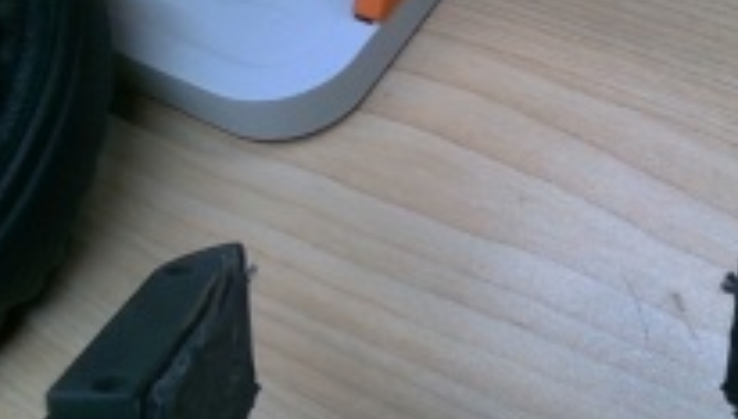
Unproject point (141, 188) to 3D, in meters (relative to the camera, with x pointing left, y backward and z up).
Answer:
(0.048, -0.169, 0.004)

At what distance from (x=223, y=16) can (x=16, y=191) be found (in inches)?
2.41

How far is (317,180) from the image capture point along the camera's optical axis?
165mm

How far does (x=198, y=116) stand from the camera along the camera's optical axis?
0.174 meters

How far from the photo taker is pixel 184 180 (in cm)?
16.9

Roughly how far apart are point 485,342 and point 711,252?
0.047 metres

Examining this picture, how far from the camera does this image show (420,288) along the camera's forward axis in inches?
5.84

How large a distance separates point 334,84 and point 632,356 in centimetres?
8.0

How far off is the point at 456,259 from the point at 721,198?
5.4cm

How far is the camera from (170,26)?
0.175 meters

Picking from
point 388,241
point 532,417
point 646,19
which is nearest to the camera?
point 532,417

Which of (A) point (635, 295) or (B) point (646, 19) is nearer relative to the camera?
(A) point (635, 295)

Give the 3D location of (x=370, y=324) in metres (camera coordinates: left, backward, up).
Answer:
(-0.001, -0.146, -0.022)

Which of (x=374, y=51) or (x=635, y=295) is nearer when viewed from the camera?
(x=635, y=295)

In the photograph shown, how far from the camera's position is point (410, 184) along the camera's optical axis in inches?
6.34

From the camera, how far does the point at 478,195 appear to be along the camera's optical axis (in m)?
0.158

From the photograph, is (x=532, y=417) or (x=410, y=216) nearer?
(x=532, y=417)

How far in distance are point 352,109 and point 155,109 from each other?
0.147 feet

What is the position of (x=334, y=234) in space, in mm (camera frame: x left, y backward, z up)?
(6, -157, -5)

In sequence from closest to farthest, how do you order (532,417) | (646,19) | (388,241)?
1. (532,417)
2. (388,241)
3. (646,19)

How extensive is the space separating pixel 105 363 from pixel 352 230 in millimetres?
89

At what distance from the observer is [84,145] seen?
0.476ft

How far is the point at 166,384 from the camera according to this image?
0.070 meters
